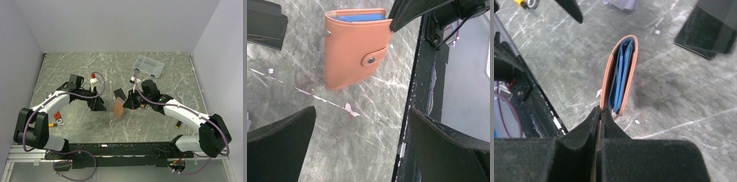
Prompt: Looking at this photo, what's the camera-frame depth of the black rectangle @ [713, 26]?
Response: 0.211m.

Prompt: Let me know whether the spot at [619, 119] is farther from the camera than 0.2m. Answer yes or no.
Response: Yes.

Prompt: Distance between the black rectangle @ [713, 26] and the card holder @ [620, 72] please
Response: 0.151m.

